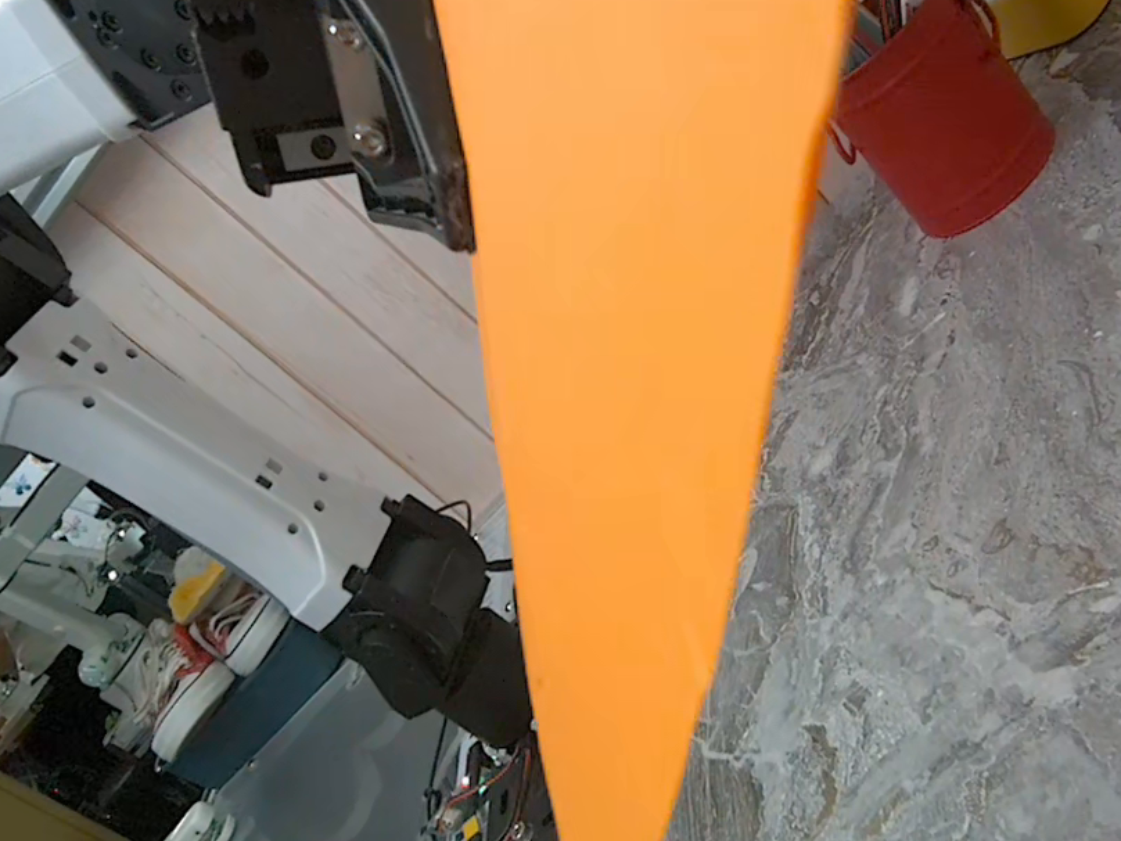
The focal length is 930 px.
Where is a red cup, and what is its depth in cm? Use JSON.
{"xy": [941, 118], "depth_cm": 51.7}
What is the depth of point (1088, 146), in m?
0.516
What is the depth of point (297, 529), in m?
0.466
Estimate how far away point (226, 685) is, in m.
0.892
